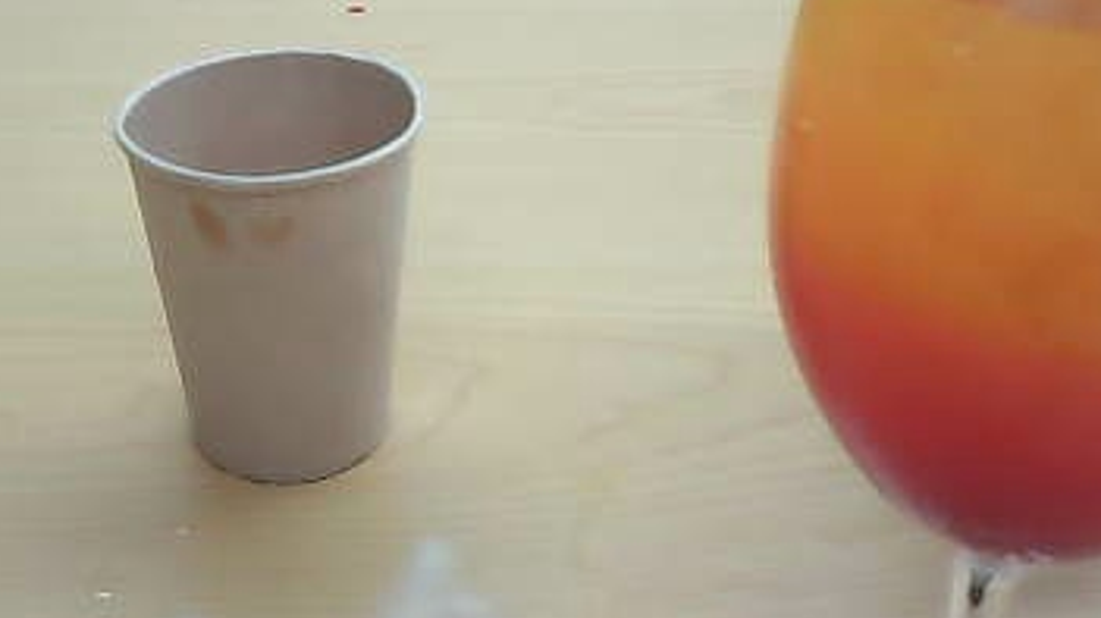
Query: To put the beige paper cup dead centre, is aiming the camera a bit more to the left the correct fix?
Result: yes
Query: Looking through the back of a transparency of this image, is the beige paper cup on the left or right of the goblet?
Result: right
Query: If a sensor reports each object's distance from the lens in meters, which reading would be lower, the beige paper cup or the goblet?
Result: the goblet
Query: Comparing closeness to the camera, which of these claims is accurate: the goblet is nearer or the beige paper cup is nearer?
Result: the goblet is nearer
